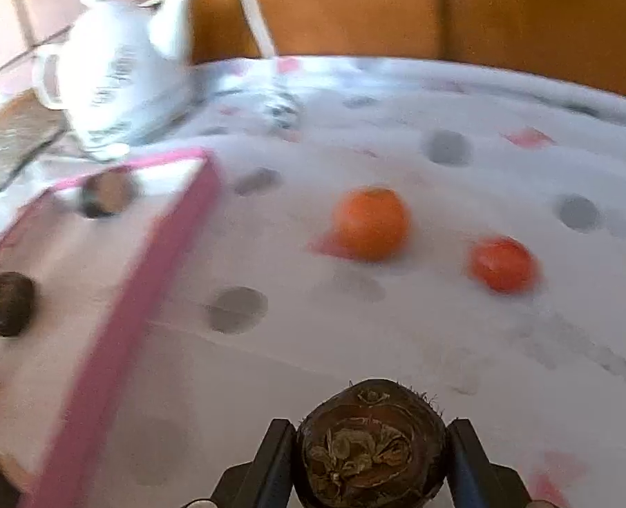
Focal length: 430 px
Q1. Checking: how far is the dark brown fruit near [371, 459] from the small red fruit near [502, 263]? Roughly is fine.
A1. 13 cm

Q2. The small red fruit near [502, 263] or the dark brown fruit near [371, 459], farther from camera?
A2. the small red fruit

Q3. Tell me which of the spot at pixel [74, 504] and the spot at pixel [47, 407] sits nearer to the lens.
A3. the spot at pixel [74, 504]

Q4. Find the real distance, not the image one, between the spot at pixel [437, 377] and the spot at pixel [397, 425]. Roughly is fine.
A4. 7 cm

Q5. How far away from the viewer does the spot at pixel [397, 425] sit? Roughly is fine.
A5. 10 cm

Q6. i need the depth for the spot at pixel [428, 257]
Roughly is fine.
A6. 22 cm

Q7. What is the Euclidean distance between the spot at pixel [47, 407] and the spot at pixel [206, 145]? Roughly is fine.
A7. 23 cm

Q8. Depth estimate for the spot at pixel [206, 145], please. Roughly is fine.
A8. 33 cm

